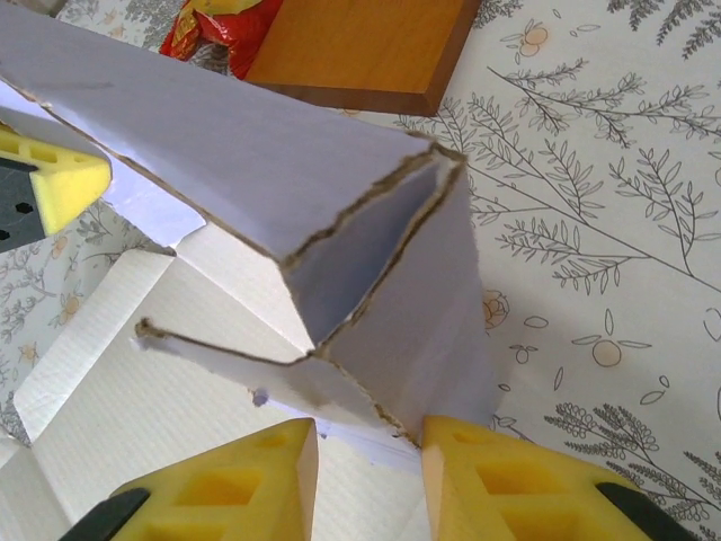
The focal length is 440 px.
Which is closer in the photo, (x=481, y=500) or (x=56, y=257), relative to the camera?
(x=481, y=500)

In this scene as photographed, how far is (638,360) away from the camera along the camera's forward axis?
0.493ft

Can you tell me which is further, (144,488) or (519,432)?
(519,432)

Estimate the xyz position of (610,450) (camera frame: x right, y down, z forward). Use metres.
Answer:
(0.082, 0.060, 0.145)

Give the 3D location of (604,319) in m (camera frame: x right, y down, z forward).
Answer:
(0.087, 0.018, 0.158)

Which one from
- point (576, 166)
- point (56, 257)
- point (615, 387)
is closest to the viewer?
point (615, 387)

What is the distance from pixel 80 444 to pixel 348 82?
248 millimetres

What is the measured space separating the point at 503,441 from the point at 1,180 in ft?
0.660

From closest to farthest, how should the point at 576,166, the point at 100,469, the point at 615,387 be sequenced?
1. the point at 615,387
2. the point at 576,166
3. the point at 100,469

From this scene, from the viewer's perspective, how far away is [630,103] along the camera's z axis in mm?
179

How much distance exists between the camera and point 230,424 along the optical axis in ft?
0.689

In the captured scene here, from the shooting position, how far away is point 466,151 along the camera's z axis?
203 mm

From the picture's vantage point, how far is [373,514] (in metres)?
0.170

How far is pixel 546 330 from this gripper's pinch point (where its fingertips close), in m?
0.100

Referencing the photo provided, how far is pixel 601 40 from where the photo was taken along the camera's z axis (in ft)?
0.634

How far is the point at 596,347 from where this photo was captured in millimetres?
157

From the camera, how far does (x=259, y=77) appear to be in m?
0.255

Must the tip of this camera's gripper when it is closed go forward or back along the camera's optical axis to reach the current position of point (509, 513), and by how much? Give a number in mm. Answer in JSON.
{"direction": "back", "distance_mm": 35}

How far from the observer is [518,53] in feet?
0.684

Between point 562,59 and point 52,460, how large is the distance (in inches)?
13.55

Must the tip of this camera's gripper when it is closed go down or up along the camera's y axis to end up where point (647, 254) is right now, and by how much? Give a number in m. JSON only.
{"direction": "up", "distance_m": 0.041}

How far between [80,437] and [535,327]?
0.827ft

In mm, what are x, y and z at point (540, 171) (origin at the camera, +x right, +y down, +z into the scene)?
(75, -42, 186)

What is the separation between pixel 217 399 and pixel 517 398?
14.2 cm

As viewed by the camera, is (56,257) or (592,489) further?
(56,257)

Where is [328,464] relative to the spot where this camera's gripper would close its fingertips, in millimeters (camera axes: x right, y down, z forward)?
(-16, 46, 91)

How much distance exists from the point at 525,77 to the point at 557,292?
4.09 inches
